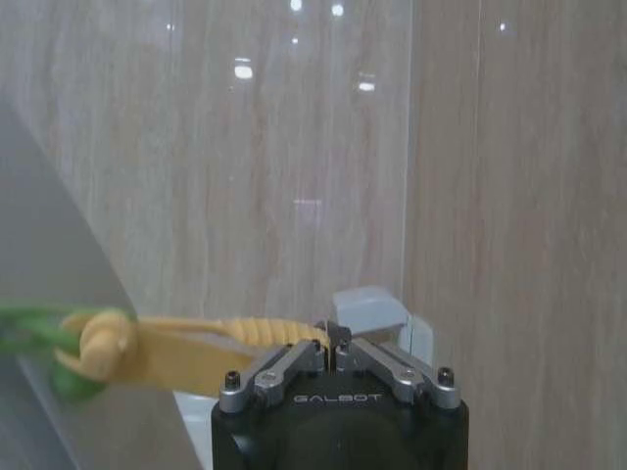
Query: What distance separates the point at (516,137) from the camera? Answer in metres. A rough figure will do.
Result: 0.34 m
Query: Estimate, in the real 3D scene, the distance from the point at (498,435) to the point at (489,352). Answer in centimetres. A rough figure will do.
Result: 7 cm
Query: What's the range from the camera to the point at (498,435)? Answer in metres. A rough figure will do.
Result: 0.34 m
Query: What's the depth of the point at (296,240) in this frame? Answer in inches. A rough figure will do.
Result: 25 in
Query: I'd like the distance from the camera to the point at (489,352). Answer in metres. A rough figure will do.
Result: 0.36 m
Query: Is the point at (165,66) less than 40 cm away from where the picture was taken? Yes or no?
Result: no
